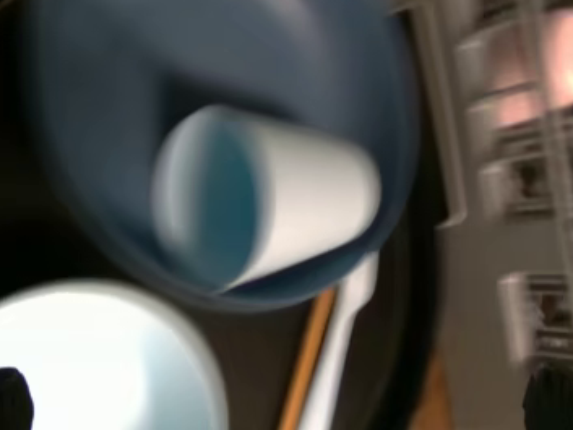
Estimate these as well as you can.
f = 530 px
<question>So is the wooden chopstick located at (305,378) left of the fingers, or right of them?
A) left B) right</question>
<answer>B)</answer>
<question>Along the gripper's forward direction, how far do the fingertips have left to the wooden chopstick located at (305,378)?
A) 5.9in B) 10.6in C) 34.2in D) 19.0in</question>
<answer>A)</answer>
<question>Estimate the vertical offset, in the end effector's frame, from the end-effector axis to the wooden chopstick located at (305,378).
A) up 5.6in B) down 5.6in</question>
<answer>B)</answer>
